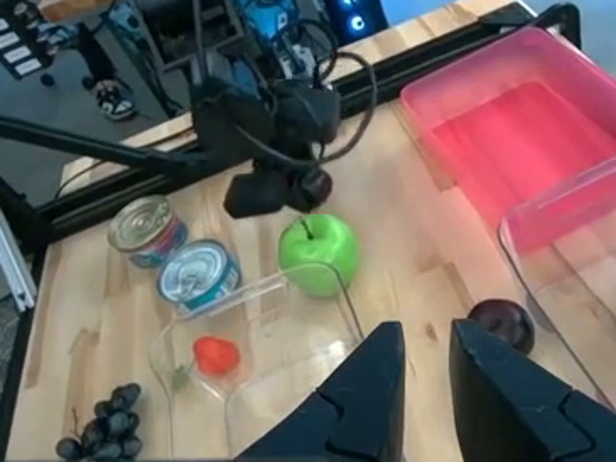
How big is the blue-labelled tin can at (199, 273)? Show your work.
Physical span ≈ 8.1 cm
Endpoints: (162, 295), (230, 256)
Span in pixels = √((230 - 162)² + (295 - 256)²) = 78 px
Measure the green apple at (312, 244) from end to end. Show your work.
Physical span ≈ 8.1 cm
Endpoints: (291, 224), (350, 282)
Span in pixels = √((350 - 291)² + (282 - 224)²) = 83 px
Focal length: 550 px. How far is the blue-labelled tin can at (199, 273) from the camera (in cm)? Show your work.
Distance from the camera = focal length × physical span / span in pixels = 550 × 8.1 / 78 = 57.1 cm
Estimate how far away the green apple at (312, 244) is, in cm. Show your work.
Distance from the camera = focal length × physical span / span in pixels = 550 × 8.1 / 83 = 53.7 cm
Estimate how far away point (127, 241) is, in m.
0.646
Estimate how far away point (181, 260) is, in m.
0.605
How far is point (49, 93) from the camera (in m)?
3.110
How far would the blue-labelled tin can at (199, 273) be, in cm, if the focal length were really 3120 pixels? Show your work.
Distance from the camera = focal length × physical span / span in pixels = 3120 × 8.1 / 78 = 324.0 cm
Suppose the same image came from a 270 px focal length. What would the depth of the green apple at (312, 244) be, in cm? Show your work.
Distance from the camera = focal length × physical span / span in pixels = 270 × 8.1 / 83 = 26.3 cm
